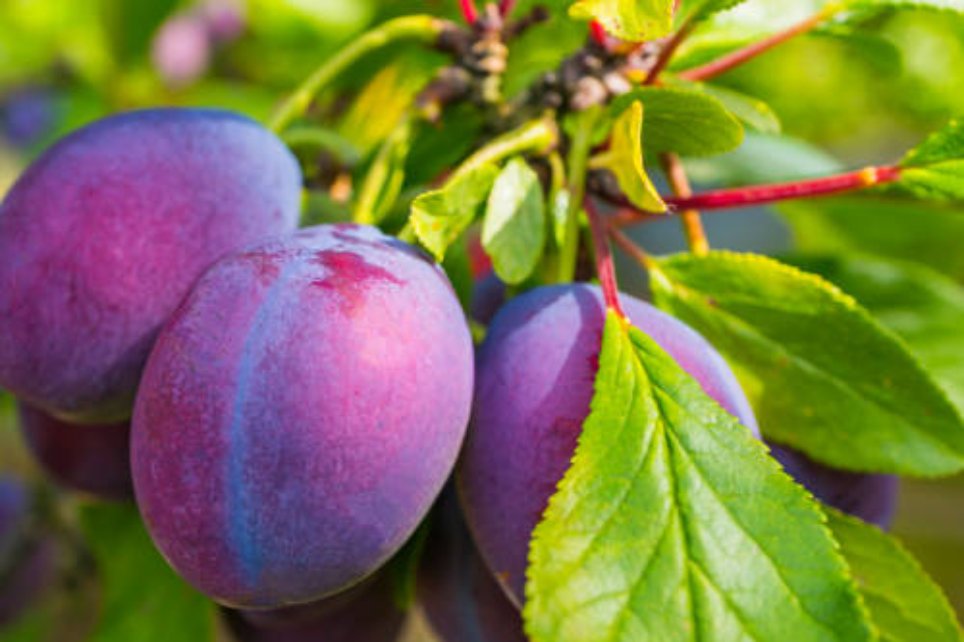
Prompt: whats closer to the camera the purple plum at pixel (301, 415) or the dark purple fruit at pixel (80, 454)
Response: I'd say the purple plum.

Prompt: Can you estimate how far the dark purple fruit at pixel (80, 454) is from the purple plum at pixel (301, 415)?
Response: I get 7.4 cm.

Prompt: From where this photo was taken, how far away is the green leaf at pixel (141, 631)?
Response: I'd say 27.3 cm.

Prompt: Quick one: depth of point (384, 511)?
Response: It's roughly 19.0 cm from the lens.

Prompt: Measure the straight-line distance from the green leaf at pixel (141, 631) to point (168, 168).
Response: I get 9.2 cm.

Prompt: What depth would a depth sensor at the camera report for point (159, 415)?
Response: Depth: 19.0 cm.

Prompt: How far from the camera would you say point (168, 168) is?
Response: Point (168, 168) sits about 21.1 cm away.

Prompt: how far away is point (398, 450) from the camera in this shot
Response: Maybe 18.9 cm.

